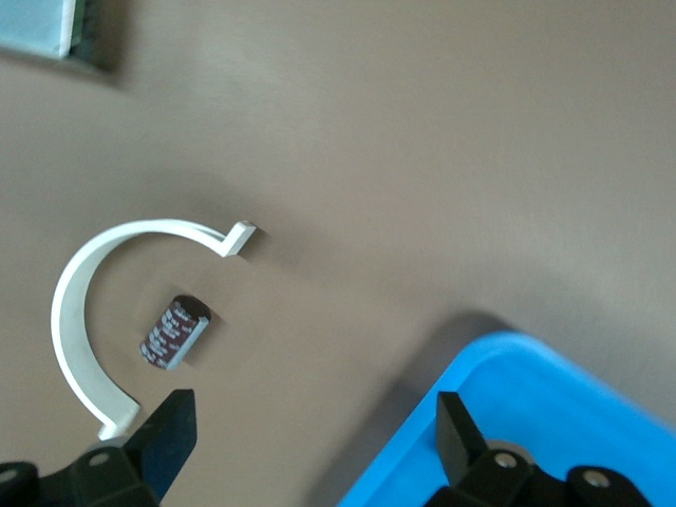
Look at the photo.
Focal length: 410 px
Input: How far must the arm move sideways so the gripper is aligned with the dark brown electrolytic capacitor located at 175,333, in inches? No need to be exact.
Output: left: 4in
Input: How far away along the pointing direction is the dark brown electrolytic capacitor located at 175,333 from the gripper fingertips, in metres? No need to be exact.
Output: about 0.11m
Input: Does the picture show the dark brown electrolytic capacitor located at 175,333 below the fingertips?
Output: no
